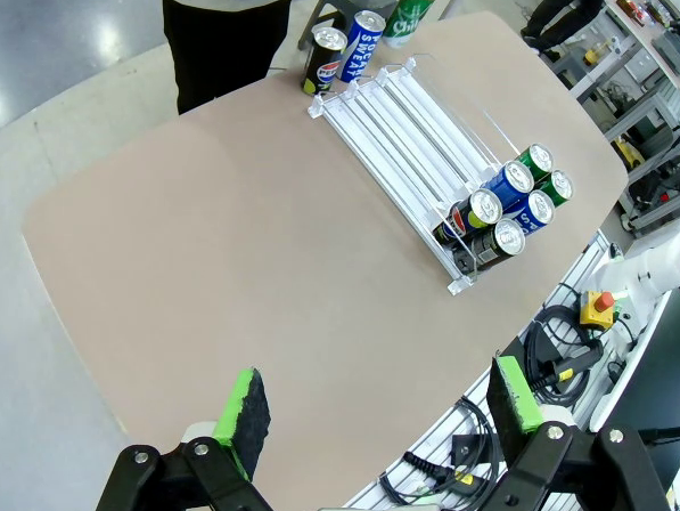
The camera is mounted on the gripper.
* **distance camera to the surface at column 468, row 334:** 60.5 cm
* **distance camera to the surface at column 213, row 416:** 47.2 cm
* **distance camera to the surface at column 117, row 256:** 49.8 cm
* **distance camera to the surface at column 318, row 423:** 50.5 cm
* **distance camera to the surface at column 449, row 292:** 61.9 cm
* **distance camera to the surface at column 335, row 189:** 61.8 cm
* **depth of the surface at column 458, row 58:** 81.1 cm
